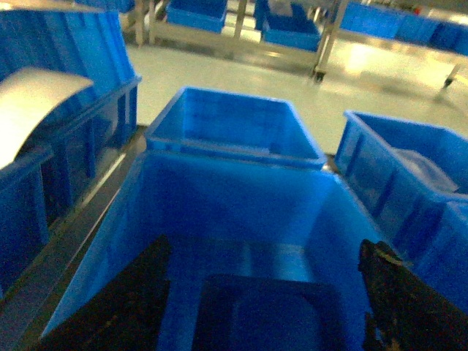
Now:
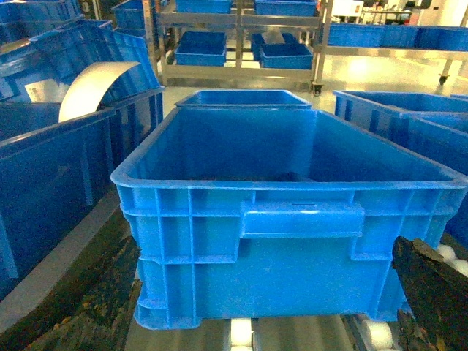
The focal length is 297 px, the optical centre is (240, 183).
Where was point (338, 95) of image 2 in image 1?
[349, 119]
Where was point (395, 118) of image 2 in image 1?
[425, 196]
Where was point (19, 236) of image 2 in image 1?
out of view
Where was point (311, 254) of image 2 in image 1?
out of view
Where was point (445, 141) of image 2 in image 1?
out of view
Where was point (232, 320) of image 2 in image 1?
out of view
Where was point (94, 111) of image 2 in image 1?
[12, 162]
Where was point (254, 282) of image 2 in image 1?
out of view
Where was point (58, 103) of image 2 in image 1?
out of view
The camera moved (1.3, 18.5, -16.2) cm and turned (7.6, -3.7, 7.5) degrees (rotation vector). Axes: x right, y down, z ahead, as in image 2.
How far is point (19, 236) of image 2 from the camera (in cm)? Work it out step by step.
In image 1: out of view, so can't triangulate
Depth by eye ≈ 34.4 cm
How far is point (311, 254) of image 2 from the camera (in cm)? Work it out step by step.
In image 1: out of view, so can't triangulate
Depth by eye ≈ 27.3 cm
